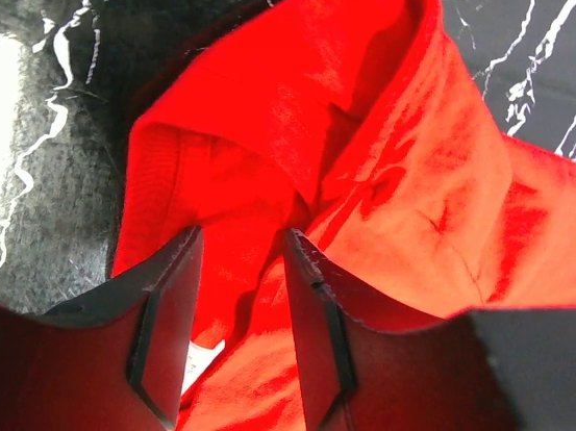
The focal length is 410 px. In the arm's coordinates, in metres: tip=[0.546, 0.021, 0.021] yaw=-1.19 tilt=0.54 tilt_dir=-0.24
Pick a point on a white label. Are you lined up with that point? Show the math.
White label: pixel (199, 357)
Spot straight below the gripper: (237, 235)
Error right in the picture ≈ -0.018 m
Error up in the picture ≈ -0.051 m
Picture right, in the arm's axes = (cos(yaw), sin(yaw)) = (cos(-1.19), sin(-1.19)) = (0.372, -0.928)
Picture up, in the arm's axes = (-sin(yaw), cos(yaw)) = (0.928, 0.372)
Move = error right · picture right + error up · picture up = -0.018 · (0.372, -0.928) + (-0.051) · (0.928, 0.372) = (-0.054, -0.002) m
Target = tip + move = (0.546, 0.021) + (-0.054, -0.002) = (0.492, 0.019) m
Distance to move = √((-0.054)² + (-0.002)²) = 0.054 m
Lined up (within 0.02 m)? 0.054 ≥ 0.02, so no
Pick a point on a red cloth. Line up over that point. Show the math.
Red cloth: pixel (333, 121)
Spot straight below the gripper: (237, 235)
Error right in the picture ≈ 0.035 m
Error up in the picture ≈ 0.041 m
Picture right, in the arm's axes = (cos(yaw), sin(yaw)) = (cos(-1.19), sin(-1.19)) = (0.372, -0.928)
Picture up, in the arm's axes = (-sin(yaw), cos(yaw)) = (0.928, 0.372)
Move = error right · picture right + error up · picture up = 0.035 · (0.372, -0.928) + 0.041 · (0.928, 0.372) = (0.051, -0.017) m
Target = tip + move = (0.546, 0.021) + (0.051, -0.017) = (0.597, 0.004) m
Distance to move = √(0.051² + (-0.017)²) = 0.054 m
Already lined up (within 0.02 m)? 0.054 ≥ 0.02, so no
